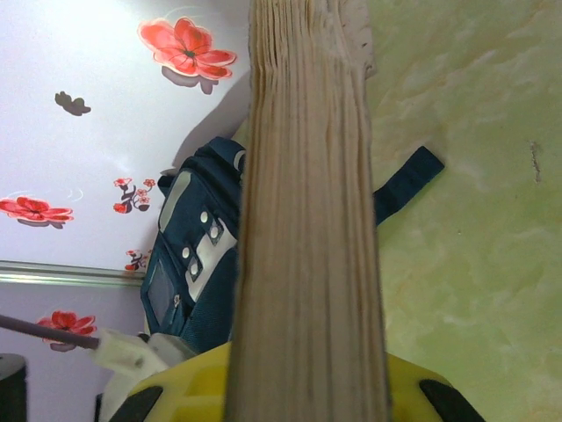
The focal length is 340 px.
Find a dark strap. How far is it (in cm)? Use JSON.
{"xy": [422, 166], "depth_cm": 25.0}
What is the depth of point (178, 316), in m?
0.452
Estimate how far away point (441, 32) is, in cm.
26.6
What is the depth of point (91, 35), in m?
0.392
